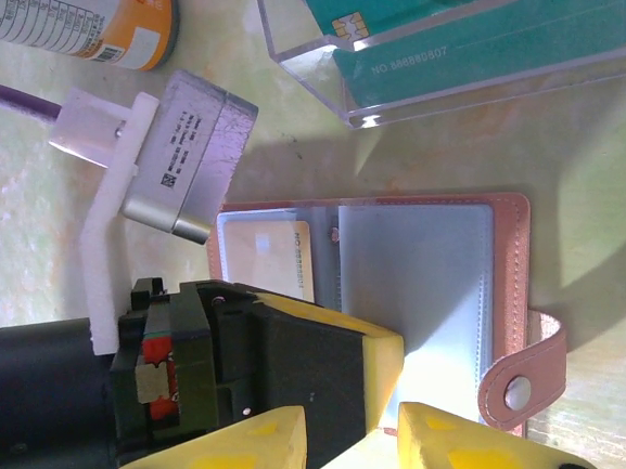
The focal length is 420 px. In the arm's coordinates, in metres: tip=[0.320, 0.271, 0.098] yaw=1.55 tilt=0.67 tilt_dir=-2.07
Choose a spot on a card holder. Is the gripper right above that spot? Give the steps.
Card holder: at (452, 252)
Spot straight below the gripper: (466, 334)
Offset right in the picture ≈ -0.005 m
Offset up in the picture ≈ 0.029 m
Picture right, in the arm's axes = (cos(yaw), sin(yaw)) = (cos(1.55), sin(1.55)) = (0.021, 1.000)
Picture up, in the arm's axes = (-sin(yaw), cos(yaw)) = (-1.000, 0.021)
Move = offset right × picture right + offset up × picture up = -0.005 × (0.021, 1.000) + 0.029 × (-1.000, 0.021) = (-0.029, -0.004) m
Target = tip + move = (0.320, 0.271) + (-0.029, -0.004) = (0.291, 0.267) m
Length of the move = √((-0.029)² + (-0.004)²) = 0.029 m
Lined up (within 0.02 m)? 0.029 ≥ 0.02, so no
